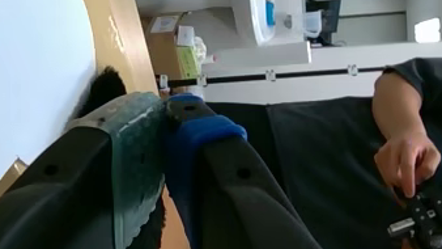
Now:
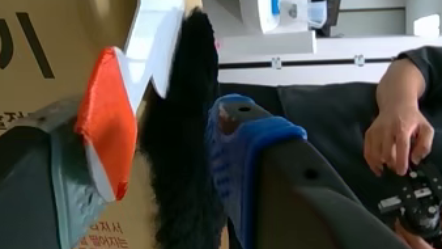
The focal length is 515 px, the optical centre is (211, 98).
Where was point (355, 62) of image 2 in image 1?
[348, 72]
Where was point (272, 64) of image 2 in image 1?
[266, 77]
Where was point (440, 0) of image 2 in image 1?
[439, 4]
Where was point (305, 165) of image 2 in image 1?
on the gripper
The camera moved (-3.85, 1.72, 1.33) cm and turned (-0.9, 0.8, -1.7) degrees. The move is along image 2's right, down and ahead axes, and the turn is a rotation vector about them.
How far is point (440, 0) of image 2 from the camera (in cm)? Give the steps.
In image 1: (439, 4)
Lens distortion: small
With the camera's turn undone = (439, 4) rotated by (0.9, -0.8, 1.7) degrees = (434, 3)
Disparity in x = 434 - 440 = -6 px, too small to triangulate
Estimated depth ~ 251.1 cm
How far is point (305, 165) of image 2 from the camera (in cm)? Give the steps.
In image 1: it moves with the camera, so can't triangulate
Estimated depth ~ 9.2 cm
